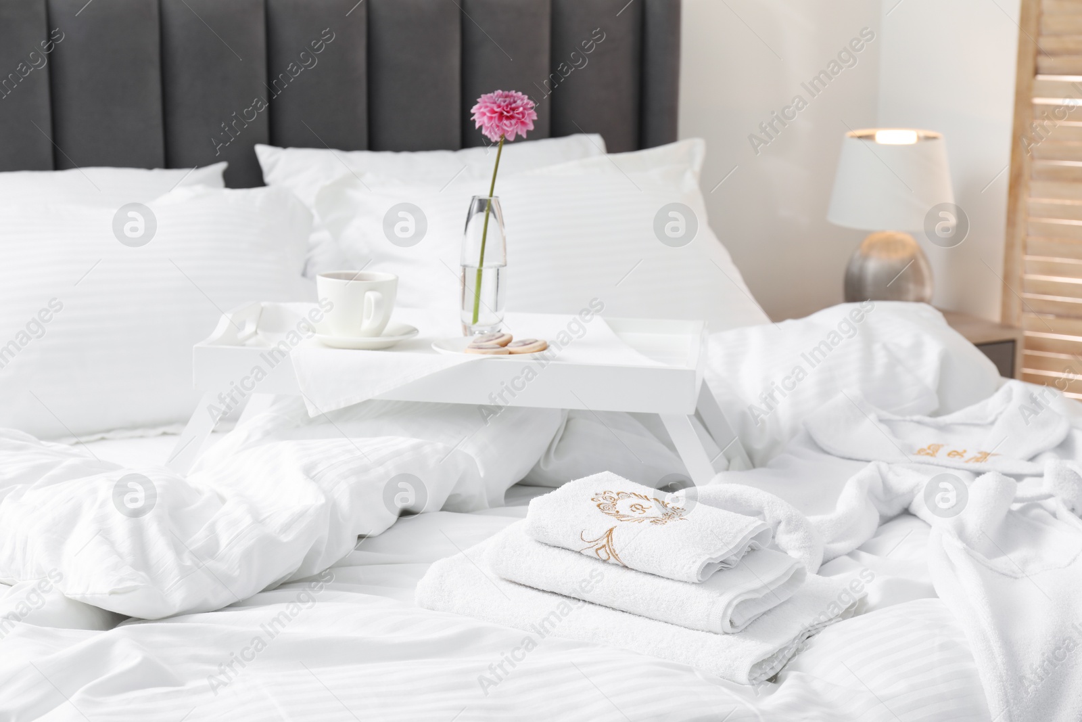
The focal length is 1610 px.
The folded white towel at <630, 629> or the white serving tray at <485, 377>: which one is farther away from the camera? the white serving tray
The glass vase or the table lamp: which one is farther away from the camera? the table lamp
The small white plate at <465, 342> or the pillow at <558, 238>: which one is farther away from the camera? the pillow
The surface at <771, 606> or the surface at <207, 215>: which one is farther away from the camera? the surface at <207, 215>
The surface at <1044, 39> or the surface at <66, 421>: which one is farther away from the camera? the surface at <1044, 39>
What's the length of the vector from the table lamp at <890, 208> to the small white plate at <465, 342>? approx. 1.1 m
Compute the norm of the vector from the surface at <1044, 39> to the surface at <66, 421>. approx. 1.6 m
